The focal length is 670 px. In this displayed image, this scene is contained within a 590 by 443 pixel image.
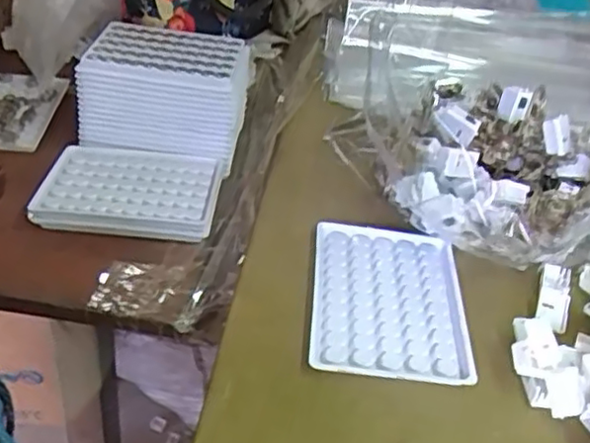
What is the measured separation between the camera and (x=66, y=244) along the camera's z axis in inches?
19.47

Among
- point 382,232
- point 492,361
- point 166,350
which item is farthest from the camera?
point 166,350

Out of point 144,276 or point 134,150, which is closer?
point 144,276

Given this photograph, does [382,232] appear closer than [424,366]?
No

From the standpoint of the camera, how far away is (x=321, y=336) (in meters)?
0.385

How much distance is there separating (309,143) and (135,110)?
0.144m

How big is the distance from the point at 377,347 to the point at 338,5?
0.524 m

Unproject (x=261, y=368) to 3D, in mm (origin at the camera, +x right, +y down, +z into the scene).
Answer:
(-18, 80, 369)

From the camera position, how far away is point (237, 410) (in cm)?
34.4

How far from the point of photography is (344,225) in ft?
1.506

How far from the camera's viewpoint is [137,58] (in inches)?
21.77

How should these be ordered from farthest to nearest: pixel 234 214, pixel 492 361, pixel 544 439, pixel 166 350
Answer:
pixel 166 350, pixel 234 214, pixel 492 361, pixel 544 439

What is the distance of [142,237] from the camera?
0.497 m

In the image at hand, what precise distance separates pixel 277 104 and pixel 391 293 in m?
0.257

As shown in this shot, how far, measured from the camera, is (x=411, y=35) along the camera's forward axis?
72.1 centimetres

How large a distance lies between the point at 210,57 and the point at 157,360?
0.646 m

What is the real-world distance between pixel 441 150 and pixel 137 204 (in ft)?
0.742

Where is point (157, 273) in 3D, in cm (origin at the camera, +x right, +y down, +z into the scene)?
(-9.7, 3.7, 48.0)

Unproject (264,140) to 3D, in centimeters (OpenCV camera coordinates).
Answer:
(-2.7, -7.0, 58.6)

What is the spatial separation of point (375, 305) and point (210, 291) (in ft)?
0.400

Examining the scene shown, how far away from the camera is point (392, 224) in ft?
1.541

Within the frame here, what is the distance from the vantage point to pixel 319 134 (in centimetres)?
55.9

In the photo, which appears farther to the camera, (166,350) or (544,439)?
(166,350)
